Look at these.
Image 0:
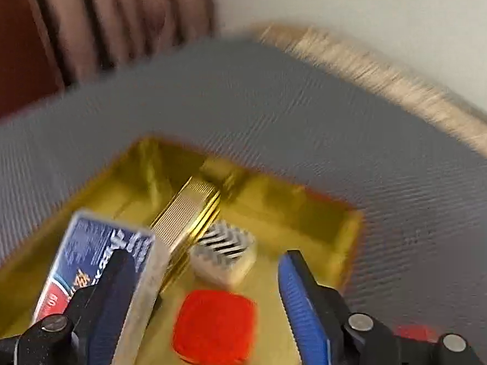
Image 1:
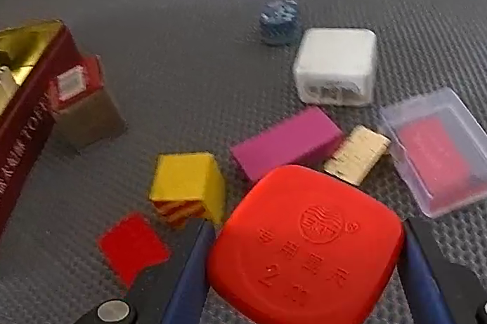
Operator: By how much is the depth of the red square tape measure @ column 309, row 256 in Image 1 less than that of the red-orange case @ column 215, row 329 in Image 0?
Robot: 7.1 cm
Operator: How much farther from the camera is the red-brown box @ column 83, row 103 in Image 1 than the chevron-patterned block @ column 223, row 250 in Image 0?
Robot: 6.1 cm
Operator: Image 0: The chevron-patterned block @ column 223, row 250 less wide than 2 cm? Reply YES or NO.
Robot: NO
